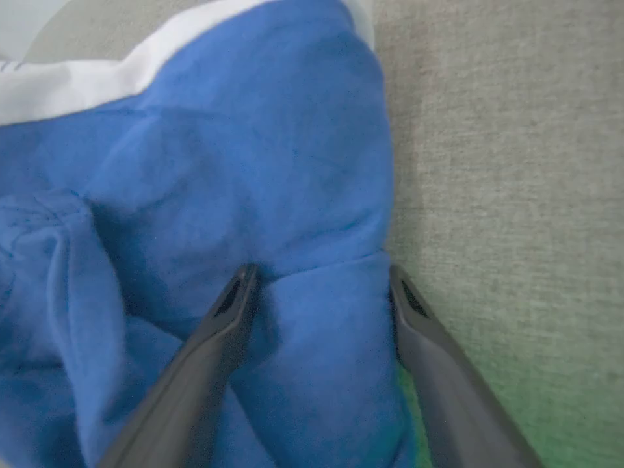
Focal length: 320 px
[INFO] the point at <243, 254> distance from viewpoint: 10 centimetres
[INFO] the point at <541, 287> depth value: 8 centimetres
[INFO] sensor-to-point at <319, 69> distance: 9 centimetres
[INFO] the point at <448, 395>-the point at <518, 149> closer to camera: The point at <448, 395>
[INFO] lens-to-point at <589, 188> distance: 8 centimetres
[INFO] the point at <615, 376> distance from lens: 7 centimetres
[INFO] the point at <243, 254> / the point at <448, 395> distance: 7 centimetres
